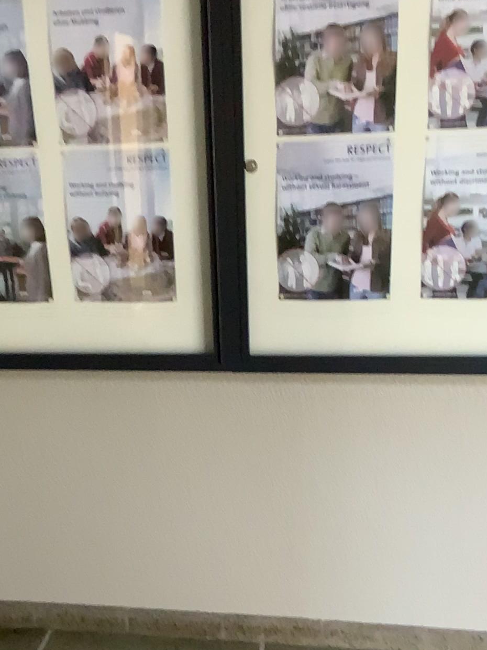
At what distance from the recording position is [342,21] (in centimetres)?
212

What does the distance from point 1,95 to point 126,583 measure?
150 centimetres

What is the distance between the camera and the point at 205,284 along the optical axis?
7.62 ft

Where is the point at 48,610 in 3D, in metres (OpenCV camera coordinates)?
(-0.63, 0.92, 2.64)

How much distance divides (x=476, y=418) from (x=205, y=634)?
1054mm

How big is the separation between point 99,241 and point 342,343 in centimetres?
73

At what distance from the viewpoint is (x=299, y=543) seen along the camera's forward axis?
2.49 m

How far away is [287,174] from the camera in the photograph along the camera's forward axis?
2.22m

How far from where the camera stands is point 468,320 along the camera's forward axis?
2.27 metres

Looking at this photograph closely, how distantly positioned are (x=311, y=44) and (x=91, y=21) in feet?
1.88

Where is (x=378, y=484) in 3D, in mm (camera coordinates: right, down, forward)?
(387, 461, 2420)

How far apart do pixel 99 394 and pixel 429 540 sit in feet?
3.45

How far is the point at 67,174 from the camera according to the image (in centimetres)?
229

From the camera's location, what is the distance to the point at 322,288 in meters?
2.29

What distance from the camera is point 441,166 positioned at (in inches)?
85.5

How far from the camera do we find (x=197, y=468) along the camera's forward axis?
2476 millimetres

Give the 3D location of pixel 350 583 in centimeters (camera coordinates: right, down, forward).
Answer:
(32, 77, 251)

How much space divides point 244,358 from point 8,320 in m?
0.70
